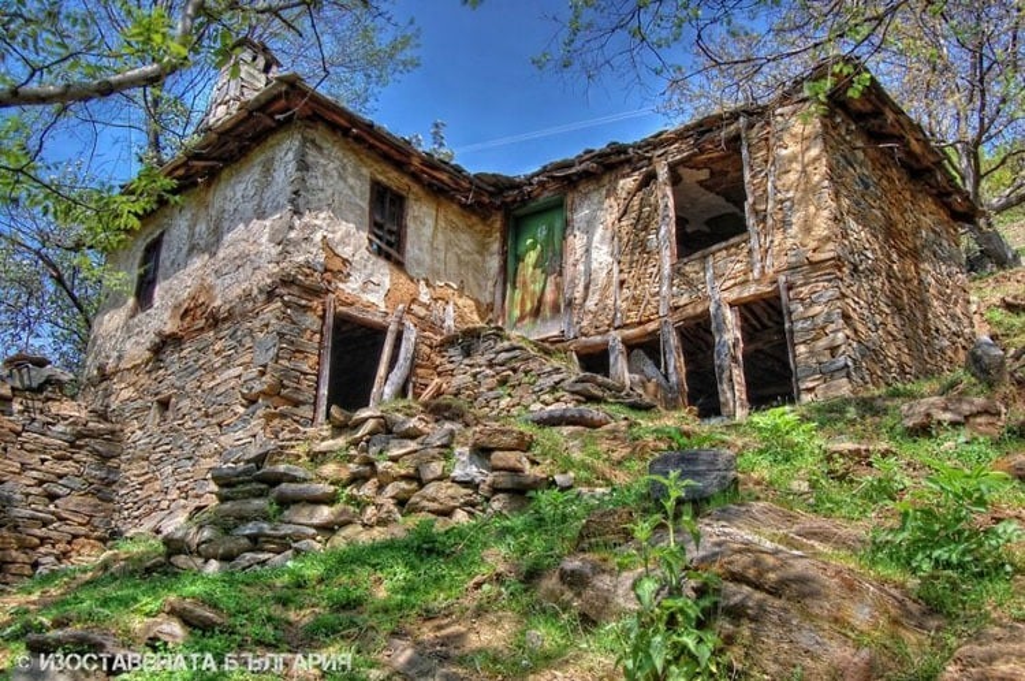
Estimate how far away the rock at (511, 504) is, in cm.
682.0
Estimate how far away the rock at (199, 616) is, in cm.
480.1
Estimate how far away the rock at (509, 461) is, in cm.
715.6
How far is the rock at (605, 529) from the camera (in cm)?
514.1
